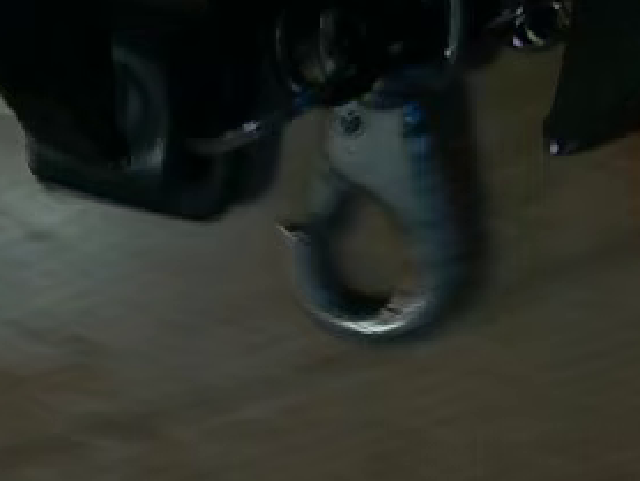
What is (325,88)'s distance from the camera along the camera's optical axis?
0.118 m

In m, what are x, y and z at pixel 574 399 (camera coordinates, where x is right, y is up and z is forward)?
(0.037, -0.023, 0.136)

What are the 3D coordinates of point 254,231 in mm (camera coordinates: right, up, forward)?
(-10, 1, 138)

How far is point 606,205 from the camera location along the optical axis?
0.414 ft

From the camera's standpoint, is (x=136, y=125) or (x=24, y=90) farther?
(x=136, y=125)

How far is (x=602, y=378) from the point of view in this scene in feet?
0.440

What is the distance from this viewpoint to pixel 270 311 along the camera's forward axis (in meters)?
0.142

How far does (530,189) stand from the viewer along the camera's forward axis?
0.419 ft

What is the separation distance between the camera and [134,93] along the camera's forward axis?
121 mm

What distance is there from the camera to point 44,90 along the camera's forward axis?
9.0 cm

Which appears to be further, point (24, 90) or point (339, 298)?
point (339, 298)

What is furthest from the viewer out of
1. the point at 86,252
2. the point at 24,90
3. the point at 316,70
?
the point at 86,252

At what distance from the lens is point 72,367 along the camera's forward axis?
15.4 centimetres

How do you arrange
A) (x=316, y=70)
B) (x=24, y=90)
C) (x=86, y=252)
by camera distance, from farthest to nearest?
(x=86, y=252)
(x=316, y=70)
(x=24, y=90)

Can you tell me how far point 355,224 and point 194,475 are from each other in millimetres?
54

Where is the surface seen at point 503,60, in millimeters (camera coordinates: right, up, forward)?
(24, 24, 124)

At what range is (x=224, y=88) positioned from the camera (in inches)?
4.84

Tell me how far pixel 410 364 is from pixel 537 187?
33mm

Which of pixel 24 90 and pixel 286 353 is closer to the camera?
pixel 24 90

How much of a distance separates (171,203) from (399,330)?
0.123ft

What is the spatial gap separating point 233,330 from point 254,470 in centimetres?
2.5
